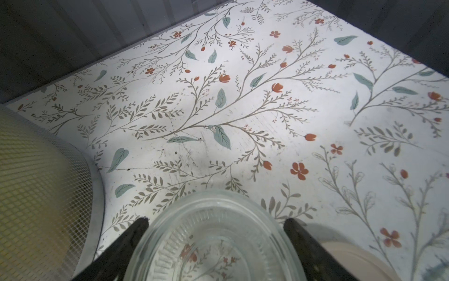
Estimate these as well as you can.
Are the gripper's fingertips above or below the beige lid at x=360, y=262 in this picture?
Above.
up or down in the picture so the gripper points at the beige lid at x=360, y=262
Down.
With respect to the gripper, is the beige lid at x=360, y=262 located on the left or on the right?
Right.
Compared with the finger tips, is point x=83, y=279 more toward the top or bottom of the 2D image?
Bottom.
